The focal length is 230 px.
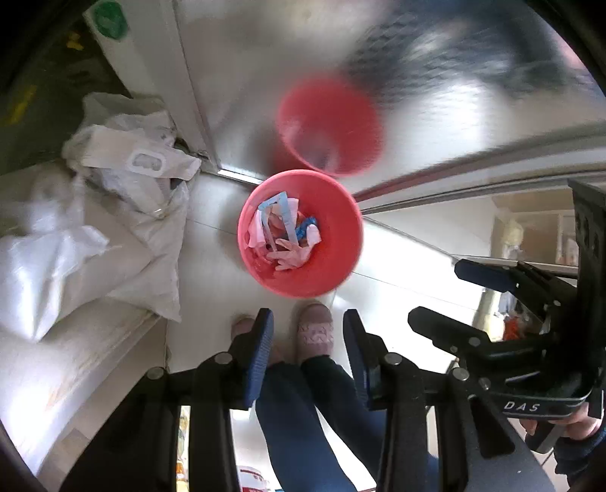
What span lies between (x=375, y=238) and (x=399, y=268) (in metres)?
0.130

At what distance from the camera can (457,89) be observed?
10.0 centimetres

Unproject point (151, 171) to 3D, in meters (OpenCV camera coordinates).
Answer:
(-0.184, -0.099, 0.223)

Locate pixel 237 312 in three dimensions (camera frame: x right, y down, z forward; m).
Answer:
(-0.168, 0.148, 0.552)

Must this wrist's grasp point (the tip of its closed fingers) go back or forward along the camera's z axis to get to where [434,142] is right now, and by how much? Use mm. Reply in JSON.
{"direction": "forward", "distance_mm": 47}

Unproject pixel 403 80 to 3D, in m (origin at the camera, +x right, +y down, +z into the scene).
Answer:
(0.069, -0.120, 0.116)

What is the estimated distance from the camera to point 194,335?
524 mm

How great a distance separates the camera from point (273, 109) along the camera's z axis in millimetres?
201

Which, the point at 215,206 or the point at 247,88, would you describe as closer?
the point at 247,88

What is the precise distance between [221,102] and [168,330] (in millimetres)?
541

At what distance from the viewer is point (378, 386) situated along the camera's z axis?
66mm

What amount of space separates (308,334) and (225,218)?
353mm

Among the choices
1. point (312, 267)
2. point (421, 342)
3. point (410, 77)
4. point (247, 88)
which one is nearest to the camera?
point (410, 77)

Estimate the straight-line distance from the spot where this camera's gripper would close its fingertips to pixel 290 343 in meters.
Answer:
0.510

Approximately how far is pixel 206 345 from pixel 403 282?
60.3 centimetres

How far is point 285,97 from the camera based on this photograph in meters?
0.178

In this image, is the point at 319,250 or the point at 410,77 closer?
the point at 410,77

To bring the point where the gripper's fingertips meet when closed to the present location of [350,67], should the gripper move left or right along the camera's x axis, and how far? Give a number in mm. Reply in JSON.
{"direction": "right", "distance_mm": 32}

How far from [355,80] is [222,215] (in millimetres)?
464

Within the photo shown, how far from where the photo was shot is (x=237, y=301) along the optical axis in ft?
1.811

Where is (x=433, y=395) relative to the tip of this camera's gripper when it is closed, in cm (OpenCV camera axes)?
(4.6, 1.5, -6.9)

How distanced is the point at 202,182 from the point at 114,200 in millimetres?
315

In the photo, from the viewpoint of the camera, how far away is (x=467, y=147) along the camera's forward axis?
0.160 metres

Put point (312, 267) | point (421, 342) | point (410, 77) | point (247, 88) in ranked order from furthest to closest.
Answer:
point (421, 342) → point (312, 267) → point (247, 88) → point (410, 77)

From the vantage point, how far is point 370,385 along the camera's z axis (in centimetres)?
6.7

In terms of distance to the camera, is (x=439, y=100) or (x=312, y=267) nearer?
(x=439, y=100)

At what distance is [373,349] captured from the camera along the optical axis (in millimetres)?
80
